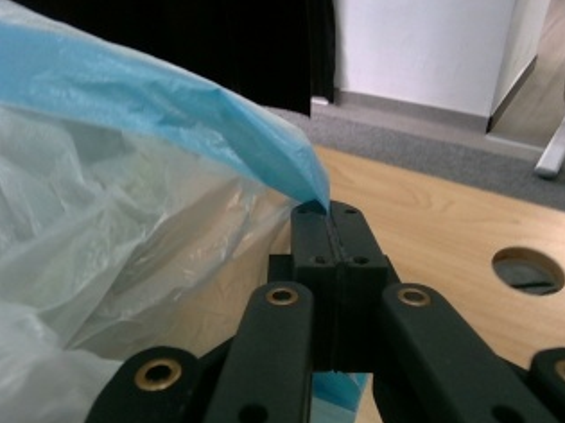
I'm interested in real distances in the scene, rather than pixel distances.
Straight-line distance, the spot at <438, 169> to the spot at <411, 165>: 0.10 m.
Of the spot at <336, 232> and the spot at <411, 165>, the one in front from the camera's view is the spot at <336, 232>.
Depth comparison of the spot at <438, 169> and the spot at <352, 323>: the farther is the spot at <438, 169>.
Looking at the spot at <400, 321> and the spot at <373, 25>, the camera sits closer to the spot at <400, 321>.
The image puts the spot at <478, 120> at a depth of 1.59 m.
